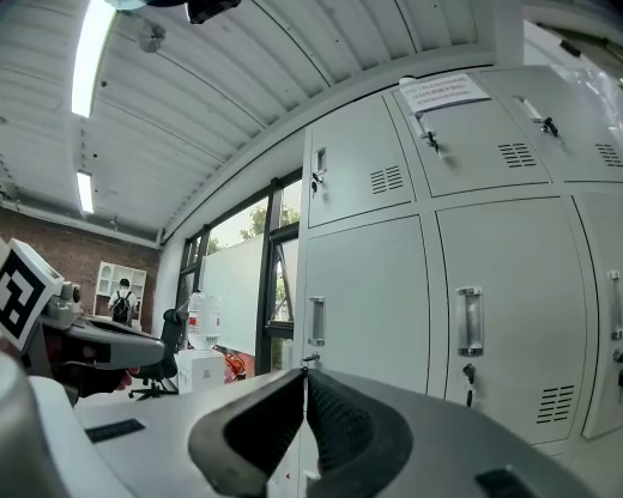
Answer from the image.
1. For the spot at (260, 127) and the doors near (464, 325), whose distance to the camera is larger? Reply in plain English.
The farther one is the spot at (260, 127).
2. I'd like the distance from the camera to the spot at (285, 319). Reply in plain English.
Roughly 5.0 feet.
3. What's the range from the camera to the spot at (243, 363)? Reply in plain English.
4.8 feet.
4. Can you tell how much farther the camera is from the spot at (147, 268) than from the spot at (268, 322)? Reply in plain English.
My estimate is 5.5 feet.
